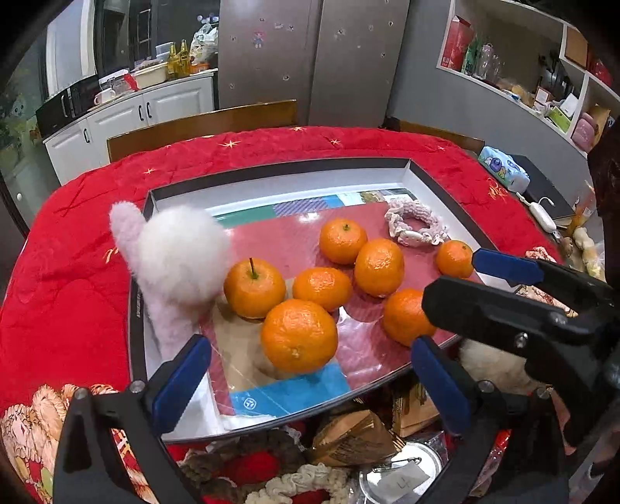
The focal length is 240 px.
Which one's further back, pixel (272, 218) or the tissue pack seen at (502, 169)?
=> the tissue pack seen at (502, 169)
Need to know the nearer one: the orange seen at (298, 335) or the black-rimmed tray seen at (271, 175).
=> the orange
Guess how far pixel (421, 163) is from the lens. (Unit: inches)
=> 13.9 in
Which object lies further away from the lens, pixel (337, 445) or pixel (189, 144)?
=> pixel (189, 144)
If I'm looking through this camera, how far away is pixel (399, 399) (inches)?
=> 4.9 in
Compare the depth of pixel (116, 318) and pixel (218, 138); which is closer to the camera?
=> pixel (116, 318)
Work out how far the black-rimmed tray seen at (271, 175) is from the orange seen at (298, 335). (Unit: inches)
=> 6.7 in
